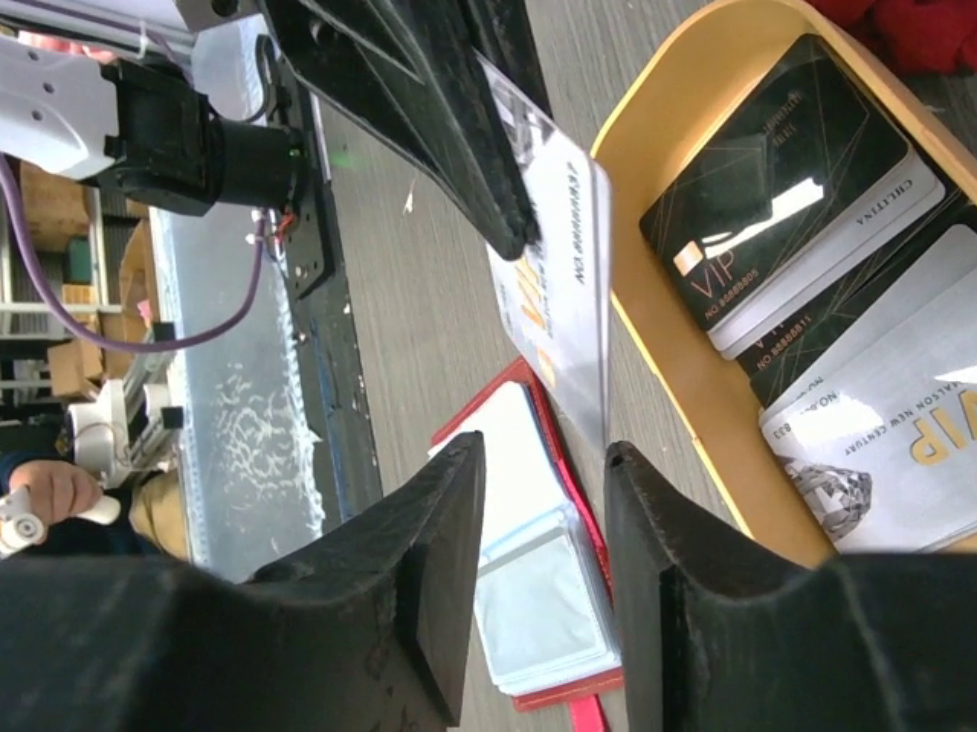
1. If the arm reached for the image centre instead of the black VIP card at (x=808, y=144), which way would it need to shift to reach the black VIP card at (x=808, y=144), right or left?
Right.
2. Fill the blank with right or left so the sentence is correct for the camera view: 'The gripper is not to the ___ of the black VIP card at (x=808, y=144).'
Right.
